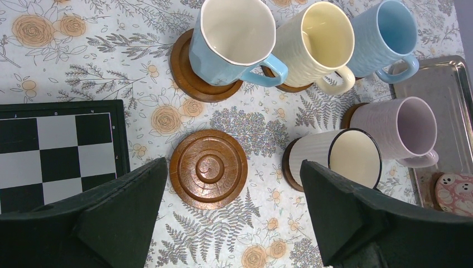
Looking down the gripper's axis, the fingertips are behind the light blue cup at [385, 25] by 31.9 centimeters.
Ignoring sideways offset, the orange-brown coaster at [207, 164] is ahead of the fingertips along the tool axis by 10.3 centimeters.
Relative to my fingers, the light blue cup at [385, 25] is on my right.
